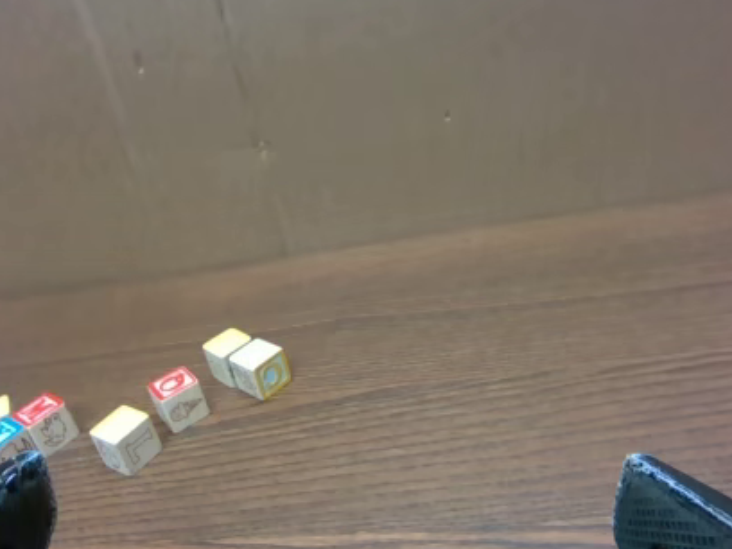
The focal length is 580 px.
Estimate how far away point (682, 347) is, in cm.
38.1
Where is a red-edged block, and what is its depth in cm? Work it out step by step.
Pixel: (45, 418)
Edges: (32, 401), (65, 444)
Apparent span = sqrt((65 - 32)**2 + (444 - 401)**2) = 54 px
Physical span ~ 4.0 cm
Depth = focal length * physical span / apparent span = 580 * 4.0 / 54 = 43.0 cm
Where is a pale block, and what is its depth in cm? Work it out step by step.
Pixel: (126, 438)
Edges: (102, 459), (152, 420)
Apparent span = sqrt((152 - 102)**2 + (459 - 420)**2) = 63 px
Physical span ~ 4.1 cm
Depth = focal length * physical span / apparent span = 580 * 4.1 / 63 = 37.7 cm
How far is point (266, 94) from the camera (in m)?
0.583
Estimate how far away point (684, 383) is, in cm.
35.3
